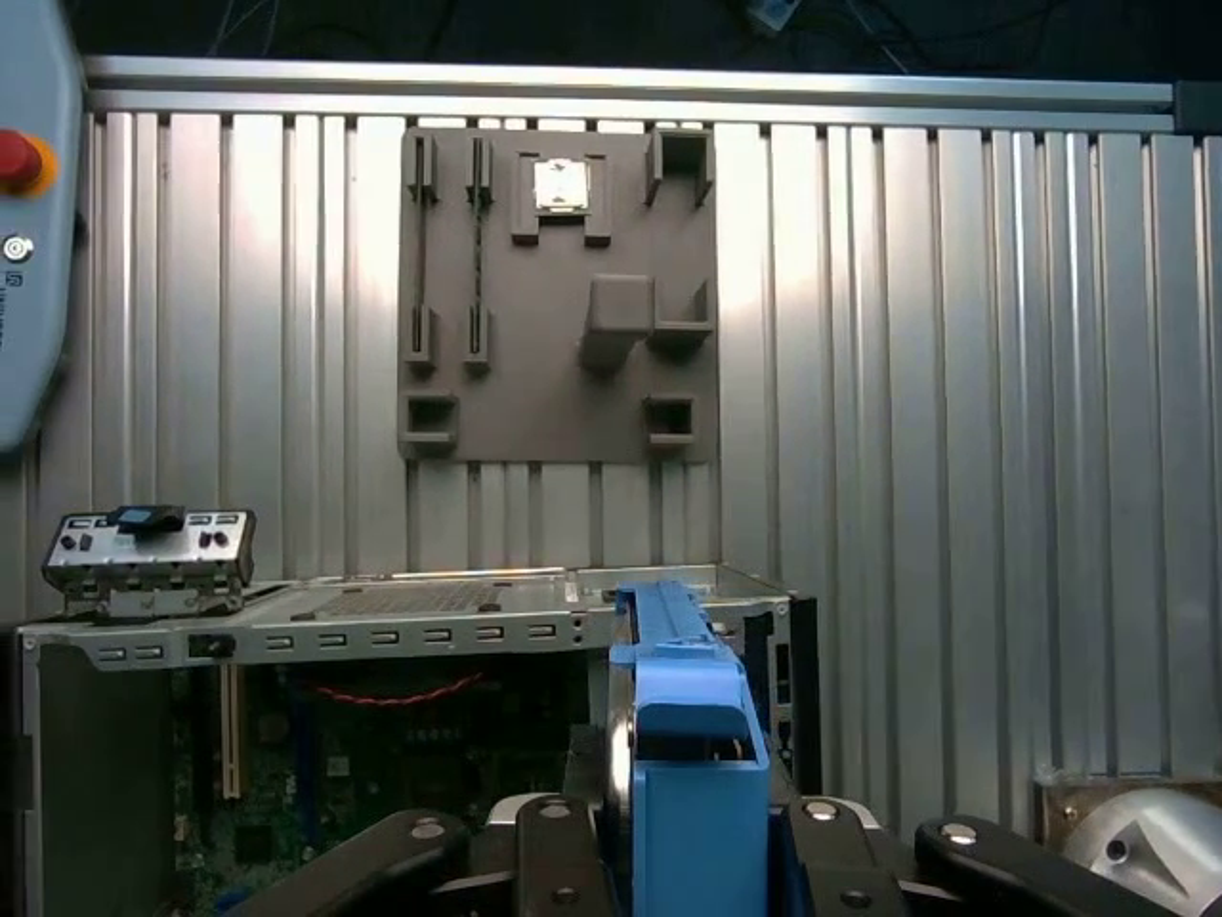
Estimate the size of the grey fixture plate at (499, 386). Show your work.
Real size ≈ 21.6 cm
Edge pixels: (557, 460), (559, 134)
Size in pixels = √((559 − 557)² + (460 − 134)²) = 326 px
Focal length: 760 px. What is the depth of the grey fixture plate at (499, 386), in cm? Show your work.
Distance from the camera = focal length × real size / size in pixels = 760 × 21.6 / 326 = 50.4 cm
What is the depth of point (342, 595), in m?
0.400
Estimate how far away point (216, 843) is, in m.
0.456
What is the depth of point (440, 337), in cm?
48.7
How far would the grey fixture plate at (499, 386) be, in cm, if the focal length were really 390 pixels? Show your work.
Distance from the camera = focal length × real size / size in pixels = 390 × 21.6 / 326 = 25.8 cm
